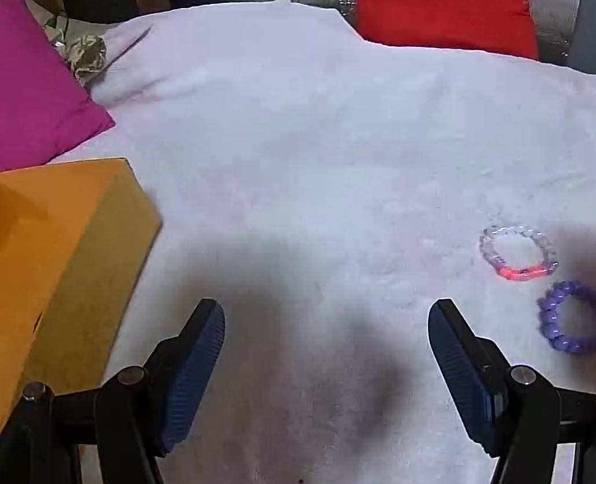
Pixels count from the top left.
Operator: Check which of the spot at (250,184) and the spot at (218,143) is farther from the camera.
Robot: the spot at (218,143)
Operator: What's the camera's distance to the spot at (228,152) (m)?
Robot: 0.328 m
Operator: how far behind the spot at (181,450), depth-wise, is the spot at (39,175) (m)?
Robot: 0.085 m
Operator: I'd like the distance from the camera to the spot at (257,461). [m]
Robot: 0.151 m
Operator: Camera distance of the spot at (324,437) (m)?
Robot: 0.157 m
Operator: Please determine how far apart the spot at (257,461) and the spot at (250,184) are. [m]
Robot: 0.209 m
